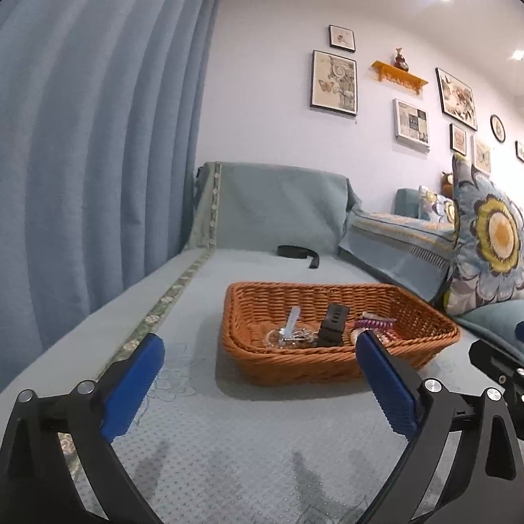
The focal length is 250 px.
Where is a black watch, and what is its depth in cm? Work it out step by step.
Position in the image: (332, 322)
Opposite edges: (320, 323), (345, 329)
Size in the image = √((345 - 320)² + (329 - 323)²) = 26 px
Actual size ≈ 2.6 cm
Depth = focal length × actual size / size in the image = 250 × 2.6 / 26 = 25.0 cm
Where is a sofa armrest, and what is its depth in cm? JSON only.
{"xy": [273, 206], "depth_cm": 119.8}
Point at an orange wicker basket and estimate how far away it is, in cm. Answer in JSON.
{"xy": [281, 365], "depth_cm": 19.8}
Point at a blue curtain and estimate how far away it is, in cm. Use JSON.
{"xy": [59, 161], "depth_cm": 30.9}
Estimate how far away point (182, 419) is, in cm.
18.2
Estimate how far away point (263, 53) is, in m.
1.145
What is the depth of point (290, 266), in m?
0.848
